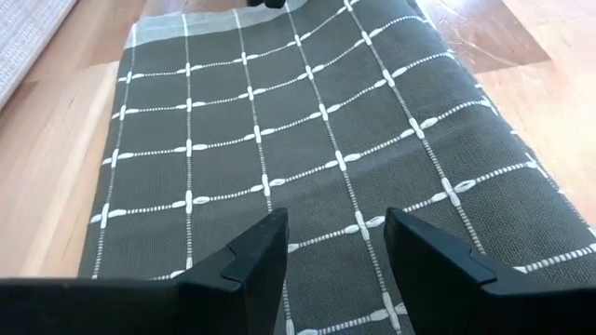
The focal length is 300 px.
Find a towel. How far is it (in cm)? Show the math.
Location: (307, 140)
Edges: (101, 167), (543, 167)
Span in the image = 543 - 101 = 442 px
True span: about 21.9 cm
Depth = focal length * true span / span in the image = 300 * 21.9 / 442 = 14.9 cm
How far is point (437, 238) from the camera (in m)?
0.077
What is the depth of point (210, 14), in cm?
24.1
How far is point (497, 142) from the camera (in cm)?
12.8
